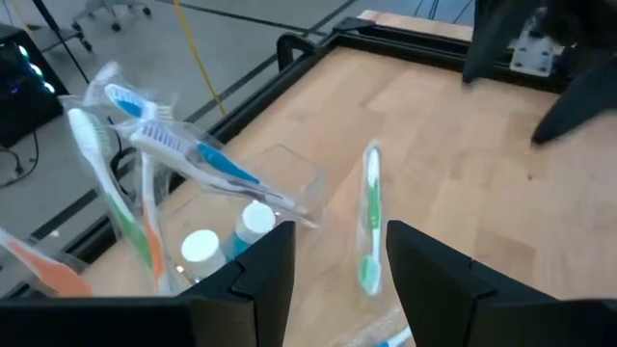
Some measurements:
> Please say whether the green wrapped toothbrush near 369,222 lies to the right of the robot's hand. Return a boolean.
true
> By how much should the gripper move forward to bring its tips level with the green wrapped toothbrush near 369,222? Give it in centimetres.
17
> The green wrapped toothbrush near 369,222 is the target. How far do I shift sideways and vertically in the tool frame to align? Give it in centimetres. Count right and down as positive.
[5, 9]
